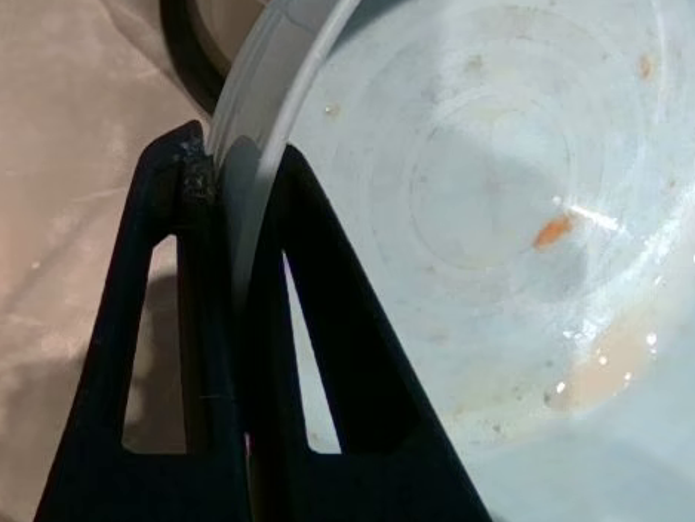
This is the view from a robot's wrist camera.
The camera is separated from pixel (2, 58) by 682 mm.
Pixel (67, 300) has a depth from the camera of 666 mm.
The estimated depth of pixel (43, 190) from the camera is 672 mm.
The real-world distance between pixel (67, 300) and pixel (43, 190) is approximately 82 mm.
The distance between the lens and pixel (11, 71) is 682 mm.
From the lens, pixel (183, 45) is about 696 mm away.
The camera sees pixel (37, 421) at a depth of 653 mm.
